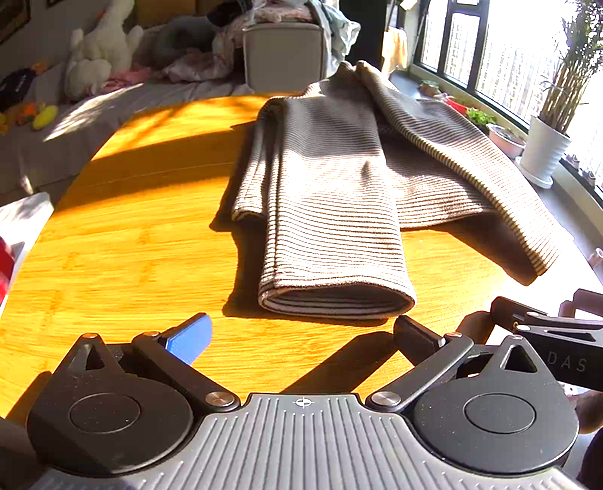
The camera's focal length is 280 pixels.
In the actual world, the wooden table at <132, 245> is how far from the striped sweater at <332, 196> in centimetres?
16.4 centimetres

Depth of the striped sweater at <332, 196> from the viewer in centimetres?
21.3 centimetres

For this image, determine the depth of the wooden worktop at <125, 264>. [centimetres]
18.4 centimetres

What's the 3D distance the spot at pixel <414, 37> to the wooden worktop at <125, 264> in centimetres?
433.3 centimetres

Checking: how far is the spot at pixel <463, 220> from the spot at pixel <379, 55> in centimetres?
134.5 centimetres

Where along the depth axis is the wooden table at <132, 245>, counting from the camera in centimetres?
19.7 centimetres

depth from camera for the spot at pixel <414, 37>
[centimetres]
286.8 centimetres

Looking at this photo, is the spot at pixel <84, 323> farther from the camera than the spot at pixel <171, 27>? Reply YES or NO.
NO

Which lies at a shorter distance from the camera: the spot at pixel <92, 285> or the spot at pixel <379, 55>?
The spot at pixel <92, 285>

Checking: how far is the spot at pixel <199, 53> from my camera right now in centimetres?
86.6 centimetres

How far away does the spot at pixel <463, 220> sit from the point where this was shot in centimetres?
22.6 centimetres

